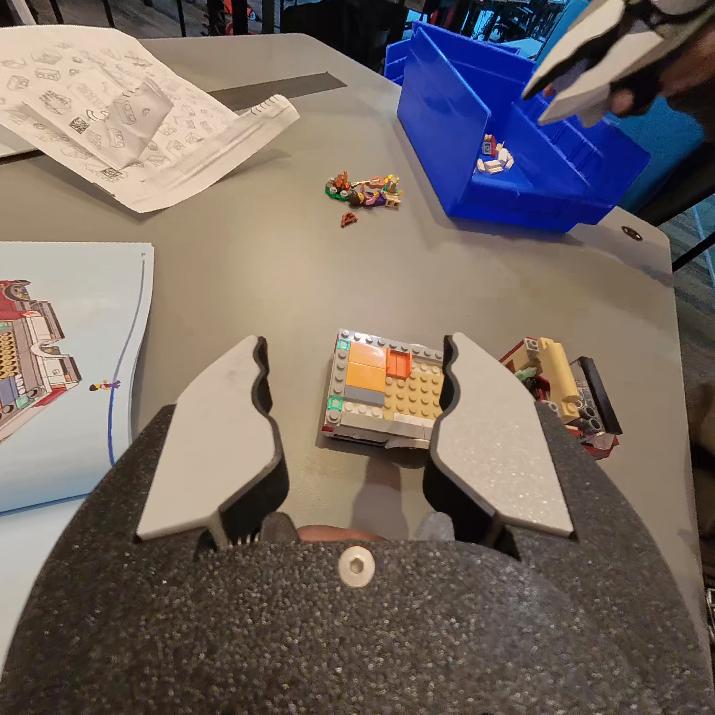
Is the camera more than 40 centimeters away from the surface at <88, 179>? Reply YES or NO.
NO
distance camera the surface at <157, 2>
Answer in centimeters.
262.0 centimeters
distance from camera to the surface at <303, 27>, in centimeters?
182.7 centimeters
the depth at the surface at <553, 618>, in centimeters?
4.4 centimeters
